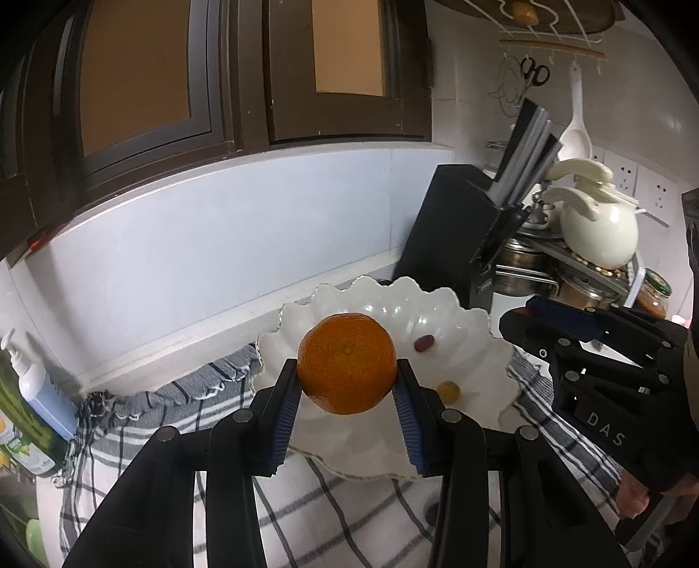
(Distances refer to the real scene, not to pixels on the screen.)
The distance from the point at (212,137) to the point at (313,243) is 24.7 cm.
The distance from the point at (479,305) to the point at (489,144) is 29.5 cm.
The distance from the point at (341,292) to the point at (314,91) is 31.8 cm.
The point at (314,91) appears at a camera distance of 32.3 cm.
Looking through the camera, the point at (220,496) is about 4.2 cm away.
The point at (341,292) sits 37.5 cm from the camera.
